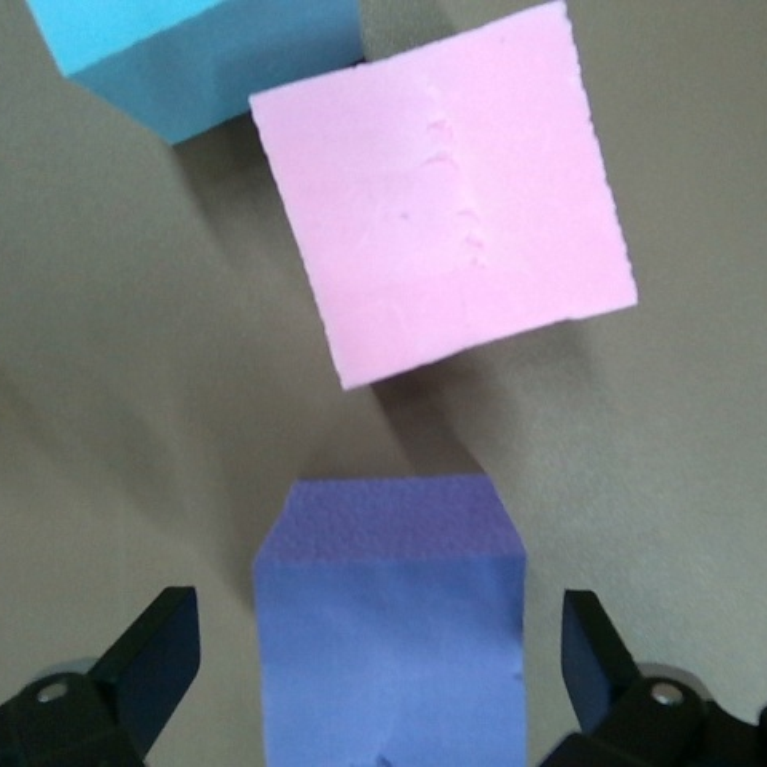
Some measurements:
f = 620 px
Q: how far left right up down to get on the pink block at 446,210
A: Lining up the fingers on the pink block at 446,210 means moving them 1.6 cm to the right and 10.1 cm up.
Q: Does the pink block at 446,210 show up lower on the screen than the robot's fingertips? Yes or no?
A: No.
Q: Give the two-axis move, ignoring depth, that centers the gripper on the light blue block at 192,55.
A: For the TCP to aim directly at the light blue block at 192,55, the required in-plane correction is 3.7 cm to the left and 13.5 cm up.
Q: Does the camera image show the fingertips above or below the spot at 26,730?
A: The fingertips appear above the spot at 26,730 in the camera image.
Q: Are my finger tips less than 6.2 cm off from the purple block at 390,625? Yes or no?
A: Yes
